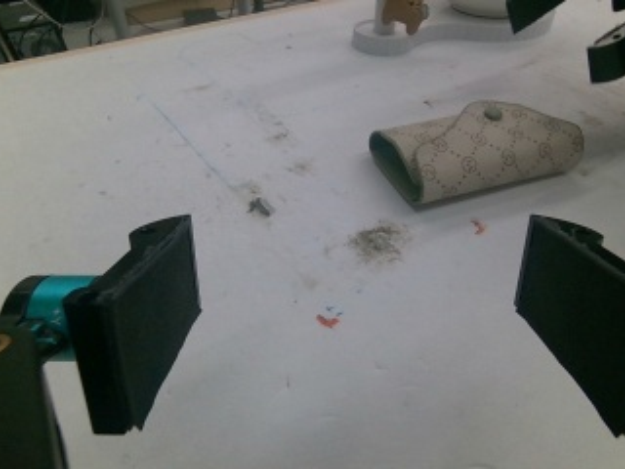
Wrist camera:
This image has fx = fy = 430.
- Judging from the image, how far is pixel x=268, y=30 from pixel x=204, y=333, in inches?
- Around 14.5 in.
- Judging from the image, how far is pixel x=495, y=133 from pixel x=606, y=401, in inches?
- Around 7.3 in.
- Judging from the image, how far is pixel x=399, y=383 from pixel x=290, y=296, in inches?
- Around 2.3 in.
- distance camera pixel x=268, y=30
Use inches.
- Around 17.4 in.
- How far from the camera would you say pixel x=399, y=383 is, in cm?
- Around 15.8 cm.
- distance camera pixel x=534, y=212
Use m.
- Around 0.229 m.
